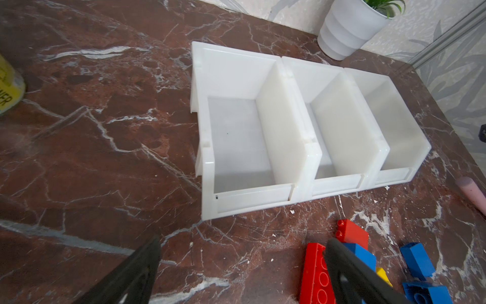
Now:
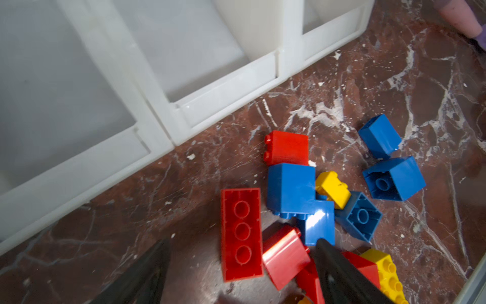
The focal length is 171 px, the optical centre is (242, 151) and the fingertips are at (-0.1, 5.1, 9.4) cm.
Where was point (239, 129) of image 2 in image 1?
[322, 207]
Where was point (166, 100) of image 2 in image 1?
[313, 178]
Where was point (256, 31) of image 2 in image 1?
[350, 158]
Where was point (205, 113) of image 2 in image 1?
[320, 191]
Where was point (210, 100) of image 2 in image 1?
[326, 186]
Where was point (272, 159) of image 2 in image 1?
[345, 238]
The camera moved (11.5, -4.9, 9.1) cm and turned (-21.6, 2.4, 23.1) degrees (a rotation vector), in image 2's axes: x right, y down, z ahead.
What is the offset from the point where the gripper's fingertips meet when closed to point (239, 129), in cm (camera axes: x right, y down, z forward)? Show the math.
Match in image 1: (322, 207)
Lens distortion: small
With the camera's turn undone = (322, 207) rotated by (21.6, -2.4, -23.1) degrees = (315, 109)
Shift in x = 315 - 239 = 76 px
Pixels from centre = 315 - 242 = 73 px
Depth = (focal length · move right - pixels from centre · move ahead) / shift = (171 · 11.5 - 73 · 9.1) / 76 = (1966.5 - 664.3) / 76 = 1302.2 / 76 = 17.1 cm
Right of the camera = (x - centre x) · depth / focal length = (239 - 242) · 17.1 / 171 = -0.3 cm
Down from the camera = (y - centre y) · depth / focal length = (129 - 151) · 17.1 / 171 = -2.2 cm
From the fingertips = (right, down, depth) - fingertips = (-0.3, -2.2, 17.1) - (-0.1, 5.1, 9.4) = (-0.2, -7.3, 7.7) cm
If I closed now, would that point be between the fingertips? no
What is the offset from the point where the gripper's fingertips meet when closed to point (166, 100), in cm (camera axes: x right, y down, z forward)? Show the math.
Match in image 1: (313, 178)
Lens distortion: small
With the camera's turn undone = (313, 178) rotated by (21.6, -2.4, -23.1) degrees = (300, 85)
Shift in x = 300 - 166 = 134 px
Pixels from centre = 300 - 242 = 58 px
Depth = (focal length · move right - pixels from centre · move ahead) / shift = (171 · 11.5 - 58 · 9.1) / 134 = (1966.5 - 527.8) / 134 = 1438.7 / 134 = 10.7 cm
Right of the camera ≈ -4.8 cm
Down from the camera ≈ -3.0 cm
From the fingertips = (right, down, depth) - fingertips = (-4.8, -3.0, 10.7) - (-0.1, 5.1, 9.4) = (-4.7, -8.1, 1.3) cm
If I closed now, would that point be between the fingertips? no
